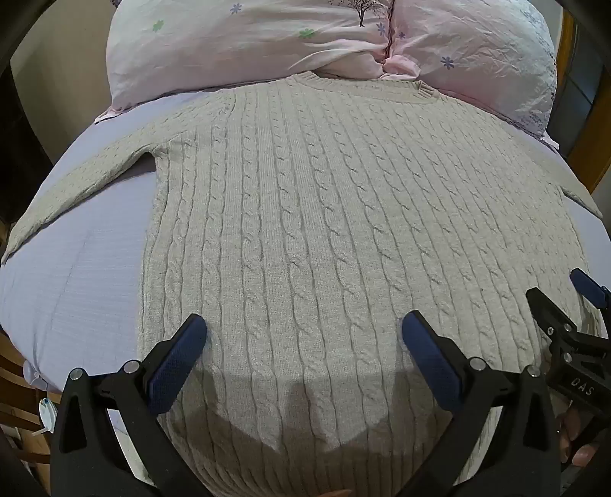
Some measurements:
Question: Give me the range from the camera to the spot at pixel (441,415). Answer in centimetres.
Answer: Somewhere near 7.9 centimetres.

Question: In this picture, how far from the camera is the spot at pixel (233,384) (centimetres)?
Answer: About 9.3 centimetres.

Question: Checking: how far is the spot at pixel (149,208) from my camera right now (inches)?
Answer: That's 6.0 inches.

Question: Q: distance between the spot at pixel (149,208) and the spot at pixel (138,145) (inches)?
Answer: Looks like 4.3 inches.

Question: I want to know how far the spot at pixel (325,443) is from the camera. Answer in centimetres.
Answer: Maybe 7.7 centimetres.

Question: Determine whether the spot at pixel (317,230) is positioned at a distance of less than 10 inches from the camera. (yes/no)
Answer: Yes

